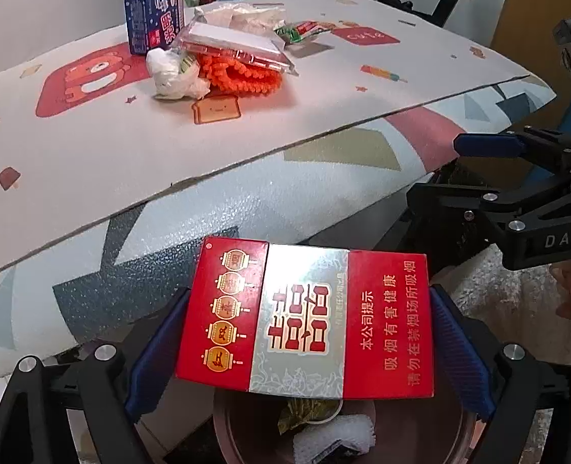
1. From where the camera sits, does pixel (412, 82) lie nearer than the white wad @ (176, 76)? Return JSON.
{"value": false}
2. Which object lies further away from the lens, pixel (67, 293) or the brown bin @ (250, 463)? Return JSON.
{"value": "brown bin @ (250, 463)"}
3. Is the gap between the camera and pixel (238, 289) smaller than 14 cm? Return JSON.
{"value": true}
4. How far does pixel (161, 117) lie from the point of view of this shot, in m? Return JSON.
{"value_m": 0.234}
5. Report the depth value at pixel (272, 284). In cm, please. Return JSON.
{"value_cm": 10.9}
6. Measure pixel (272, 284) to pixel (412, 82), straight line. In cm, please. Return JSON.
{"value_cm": 29.5}
